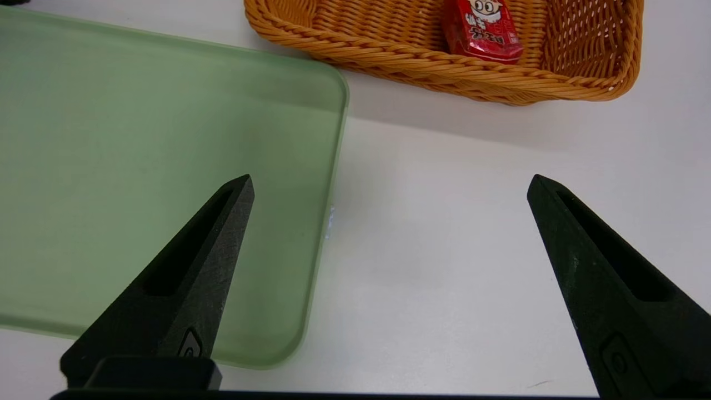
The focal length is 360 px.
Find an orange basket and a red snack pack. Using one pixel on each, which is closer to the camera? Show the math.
Orange basket: pixel (551, 75), depth: about 26.0 cm
Red snack pack: pixel (477, 23), depth: about 29.0 cm
Compare the depths: 26.0 < 29.0
Answer: orange basket
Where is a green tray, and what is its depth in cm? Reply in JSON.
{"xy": [146, 114], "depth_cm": 32.5}
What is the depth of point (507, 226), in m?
0.321
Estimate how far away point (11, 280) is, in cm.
28.9
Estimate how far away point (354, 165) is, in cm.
32.6
